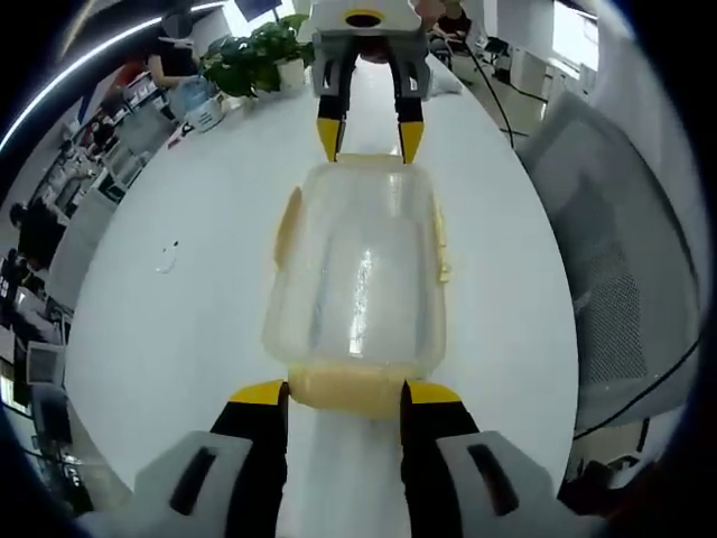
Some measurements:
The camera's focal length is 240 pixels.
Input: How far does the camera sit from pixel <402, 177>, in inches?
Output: 9.2 inches, roughly.
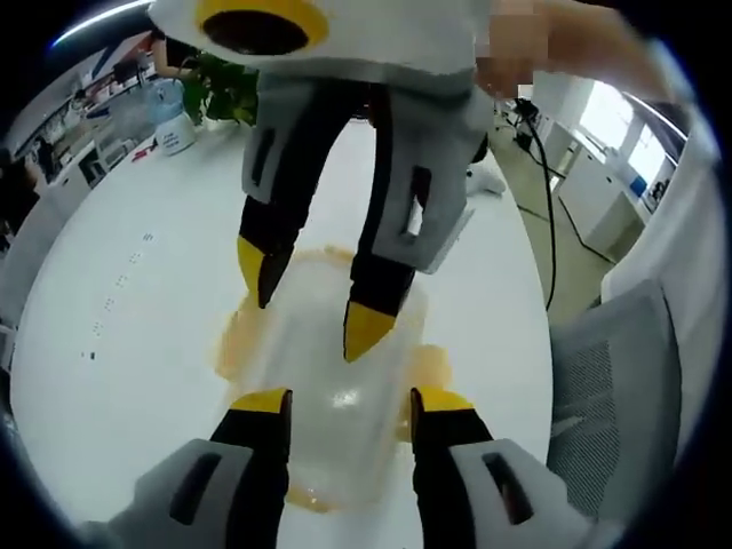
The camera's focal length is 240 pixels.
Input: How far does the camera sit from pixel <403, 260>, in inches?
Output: 3.3 inches, roughly.
